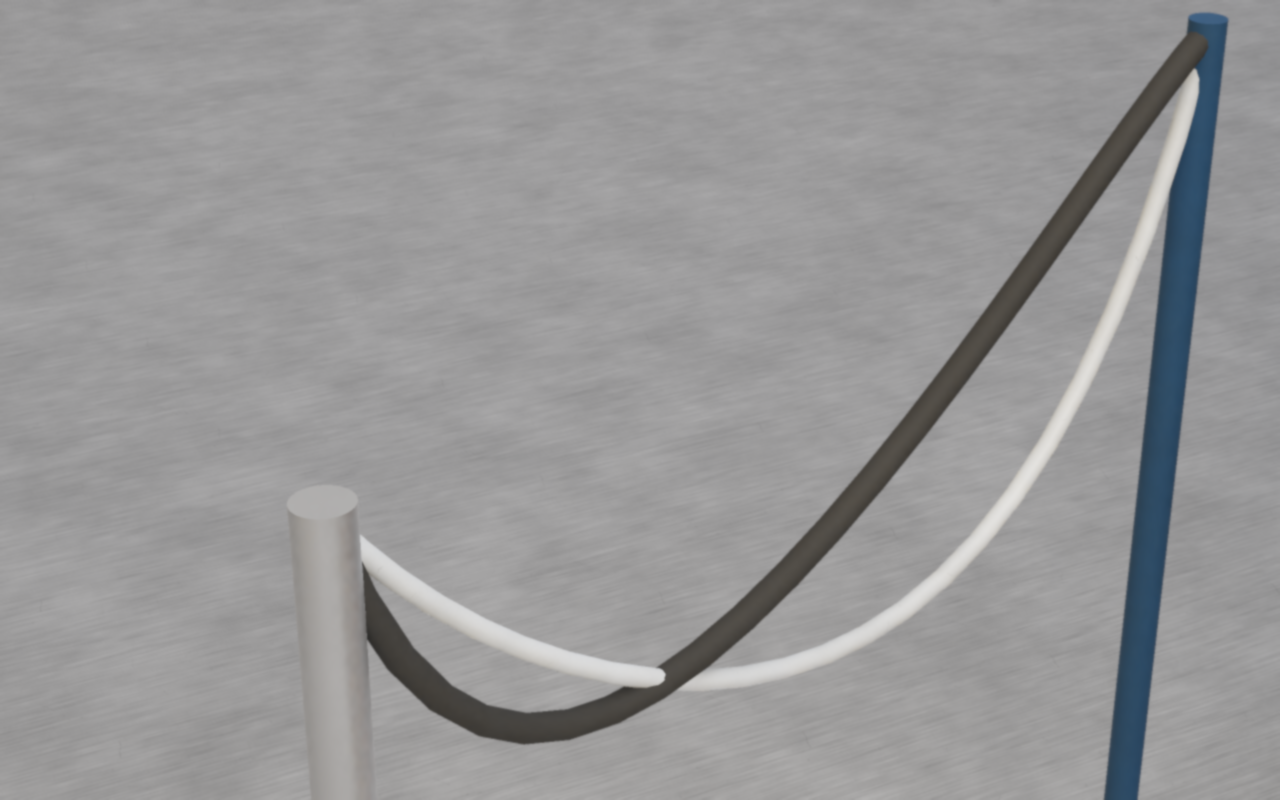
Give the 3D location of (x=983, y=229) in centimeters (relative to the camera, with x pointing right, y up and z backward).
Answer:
(26.6, 13.2, -176.9)

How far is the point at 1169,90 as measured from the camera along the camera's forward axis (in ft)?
2.711

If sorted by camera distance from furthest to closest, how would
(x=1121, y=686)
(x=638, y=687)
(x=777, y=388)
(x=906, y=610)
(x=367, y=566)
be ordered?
(x=777, y=388) > (x=1121, y=686) > (x=906, y=610) > (x=638, y=687) > (x=367, y=566)

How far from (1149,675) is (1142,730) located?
0.090 ft

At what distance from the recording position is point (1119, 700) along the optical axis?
3.164 feet

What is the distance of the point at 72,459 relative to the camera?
1433mm

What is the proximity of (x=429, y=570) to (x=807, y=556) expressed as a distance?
564mm

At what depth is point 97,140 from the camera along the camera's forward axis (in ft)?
6.405

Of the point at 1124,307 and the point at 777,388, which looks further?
the point at 777,388

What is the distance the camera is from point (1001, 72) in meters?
2.109

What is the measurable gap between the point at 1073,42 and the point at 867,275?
61.1 centimetres

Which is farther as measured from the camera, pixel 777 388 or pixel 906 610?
pixel 777 388

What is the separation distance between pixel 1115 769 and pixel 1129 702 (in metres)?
0.036

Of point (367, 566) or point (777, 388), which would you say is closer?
point (367, 566)

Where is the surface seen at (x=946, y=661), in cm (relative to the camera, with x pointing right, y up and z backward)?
(16.4, -14.0, -122.5)

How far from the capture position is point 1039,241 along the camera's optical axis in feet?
2.669

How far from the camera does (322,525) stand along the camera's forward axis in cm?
62.1

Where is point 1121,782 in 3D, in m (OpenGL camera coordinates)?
(0.206, -0.164, -0.980)

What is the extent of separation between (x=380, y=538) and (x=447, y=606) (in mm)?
681

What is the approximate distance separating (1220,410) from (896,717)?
428mm

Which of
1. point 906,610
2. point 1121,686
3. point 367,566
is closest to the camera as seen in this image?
point 367,566

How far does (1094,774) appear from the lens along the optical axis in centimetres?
113.3

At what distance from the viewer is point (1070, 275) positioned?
5.539 feet
